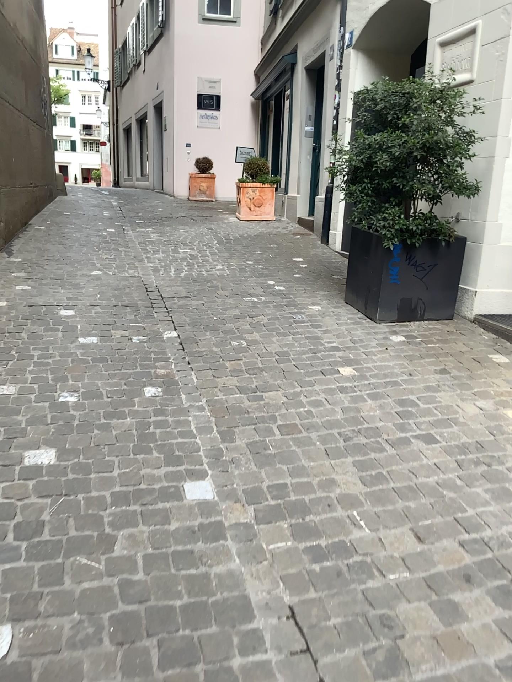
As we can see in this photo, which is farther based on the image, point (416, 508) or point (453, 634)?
point (416, 508)

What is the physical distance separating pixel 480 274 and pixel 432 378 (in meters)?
1.31

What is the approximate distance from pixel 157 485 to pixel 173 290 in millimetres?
2710

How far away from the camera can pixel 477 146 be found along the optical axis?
3930 mm

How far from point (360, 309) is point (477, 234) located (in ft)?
3.20

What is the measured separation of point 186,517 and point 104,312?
2310mm

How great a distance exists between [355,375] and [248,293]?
5.79 feet

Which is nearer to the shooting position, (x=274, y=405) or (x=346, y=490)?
(x=346, y=490)

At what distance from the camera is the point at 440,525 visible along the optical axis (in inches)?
78.8

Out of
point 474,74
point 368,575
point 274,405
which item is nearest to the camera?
point 368,575

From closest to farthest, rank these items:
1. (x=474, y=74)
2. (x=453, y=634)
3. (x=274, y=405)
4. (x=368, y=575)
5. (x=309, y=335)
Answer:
(x=453, y=634)
(x=368, y=575)
(x=274, y=405)
(x=309, y=335)
(x=474, y=74)

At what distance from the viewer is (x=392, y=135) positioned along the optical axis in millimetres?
3688

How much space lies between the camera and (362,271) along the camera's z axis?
409 cm

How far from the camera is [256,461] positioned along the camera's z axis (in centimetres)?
235

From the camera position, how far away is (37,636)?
4.83ft

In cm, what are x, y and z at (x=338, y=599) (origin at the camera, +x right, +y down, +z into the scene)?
(25, 79, 169)

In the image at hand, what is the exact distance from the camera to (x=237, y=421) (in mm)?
2654

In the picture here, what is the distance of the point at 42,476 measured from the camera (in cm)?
212

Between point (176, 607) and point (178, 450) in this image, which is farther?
point (178, 450)

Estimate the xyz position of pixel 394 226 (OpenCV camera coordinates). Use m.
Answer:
(0.91, -0.70, 3.68)

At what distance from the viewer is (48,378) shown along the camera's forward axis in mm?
2914

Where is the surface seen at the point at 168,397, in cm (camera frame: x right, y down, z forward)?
(-44, 32, 285)

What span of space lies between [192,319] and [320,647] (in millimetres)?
2690
